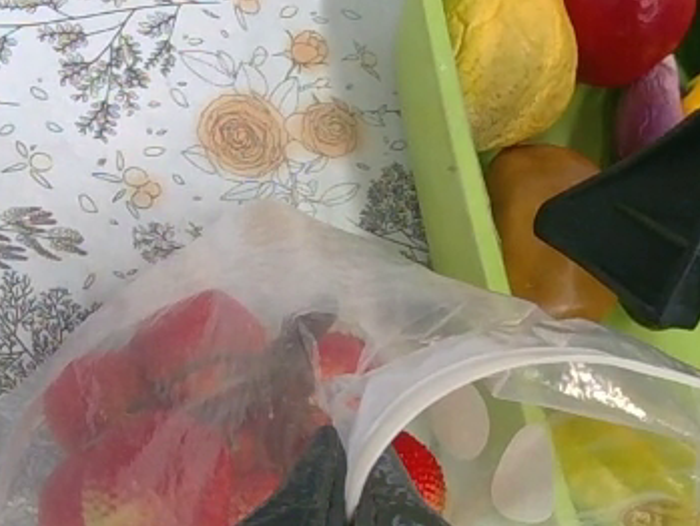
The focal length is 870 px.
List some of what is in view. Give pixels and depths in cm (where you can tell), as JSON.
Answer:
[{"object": "tray", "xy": [422, 111], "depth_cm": 35.1}, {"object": "zip-top bag", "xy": [452, 380]}]

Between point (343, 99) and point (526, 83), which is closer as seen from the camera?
point (526, 83)

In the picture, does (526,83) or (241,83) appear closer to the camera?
(526,83)

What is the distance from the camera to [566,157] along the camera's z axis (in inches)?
14.52

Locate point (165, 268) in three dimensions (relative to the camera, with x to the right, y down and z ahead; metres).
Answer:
(-0.073, 0.003, 0.343)

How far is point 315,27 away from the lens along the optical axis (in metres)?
0.409

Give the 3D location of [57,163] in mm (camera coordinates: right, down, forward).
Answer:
(-116, -39, 347)

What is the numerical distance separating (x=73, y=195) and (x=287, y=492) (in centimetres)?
26.3

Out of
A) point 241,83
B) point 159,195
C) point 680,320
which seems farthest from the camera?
point 241,83

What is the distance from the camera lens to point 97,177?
1.151ft

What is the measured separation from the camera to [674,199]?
26.6 centimetres

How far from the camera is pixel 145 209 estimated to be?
1.161 ft

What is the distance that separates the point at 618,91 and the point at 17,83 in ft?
0.941

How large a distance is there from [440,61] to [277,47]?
0.328 ft

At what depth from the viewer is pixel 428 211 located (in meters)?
0.362

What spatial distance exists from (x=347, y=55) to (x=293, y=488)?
0.325 m

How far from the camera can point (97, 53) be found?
367mm

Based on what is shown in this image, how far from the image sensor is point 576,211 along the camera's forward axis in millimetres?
296
